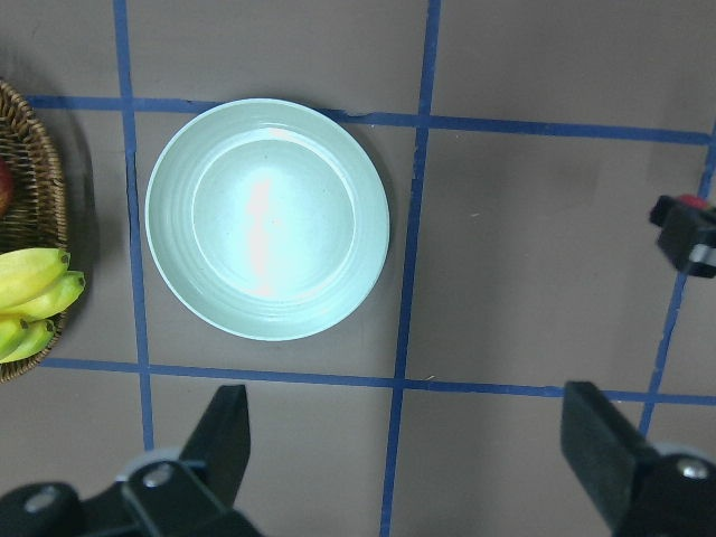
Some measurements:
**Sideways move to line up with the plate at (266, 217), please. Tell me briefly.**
That's 10.1 centimetres to the left.

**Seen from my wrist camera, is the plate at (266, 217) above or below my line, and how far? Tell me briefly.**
It's 2.2 centimetres up.

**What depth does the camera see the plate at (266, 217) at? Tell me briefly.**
Estimated at 43.4 centimetres.

